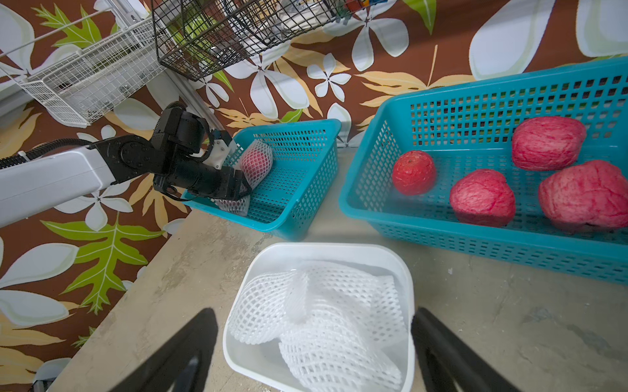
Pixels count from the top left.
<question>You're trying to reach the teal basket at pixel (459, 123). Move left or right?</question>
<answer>right</answer>
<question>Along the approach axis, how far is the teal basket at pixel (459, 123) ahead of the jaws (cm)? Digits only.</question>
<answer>33.1</answer>
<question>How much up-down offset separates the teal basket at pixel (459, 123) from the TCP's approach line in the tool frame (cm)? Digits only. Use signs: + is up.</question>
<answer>2.2</answer>
